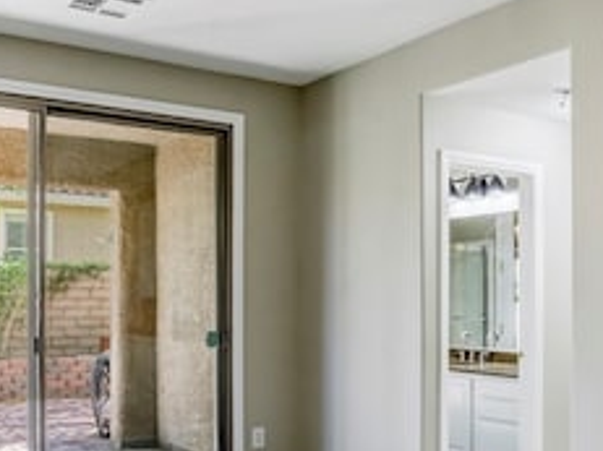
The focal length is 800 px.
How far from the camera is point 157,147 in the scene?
512cm

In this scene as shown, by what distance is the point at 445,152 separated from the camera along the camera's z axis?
4.60 m

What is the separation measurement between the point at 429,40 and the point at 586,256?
1.61 m

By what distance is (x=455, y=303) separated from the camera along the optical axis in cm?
627

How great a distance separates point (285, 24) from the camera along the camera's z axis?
4.31 meters

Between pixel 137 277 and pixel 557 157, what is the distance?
2811 millimetres

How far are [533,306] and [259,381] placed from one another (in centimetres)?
183

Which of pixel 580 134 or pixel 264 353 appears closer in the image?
pixel 580 134

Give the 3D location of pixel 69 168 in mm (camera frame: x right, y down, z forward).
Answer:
(-1357, -324, 4747)

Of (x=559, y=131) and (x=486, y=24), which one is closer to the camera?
(x=486, y=24)

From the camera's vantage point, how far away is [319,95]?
213 inches

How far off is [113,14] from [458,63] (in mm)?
1798

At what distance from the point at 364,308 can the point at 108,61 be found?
2127 millimetres

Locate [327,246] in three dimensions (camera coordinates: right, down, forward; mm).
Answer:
(176, 148, 5235)

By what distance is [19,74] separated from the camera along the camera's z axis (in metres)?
4.54

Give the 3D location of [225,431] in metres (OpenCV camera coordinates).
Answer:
(-0.49, 1.35, 5.13)

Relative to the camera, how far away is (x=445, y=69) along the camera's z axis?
433cm

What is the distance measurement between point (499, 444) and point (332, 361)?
135 cm

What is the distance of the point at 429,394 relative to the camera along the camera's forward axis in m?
4.44

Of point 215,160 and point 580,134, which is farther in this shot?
point 215,160

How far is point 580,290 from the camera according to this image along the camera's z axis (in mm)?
3489
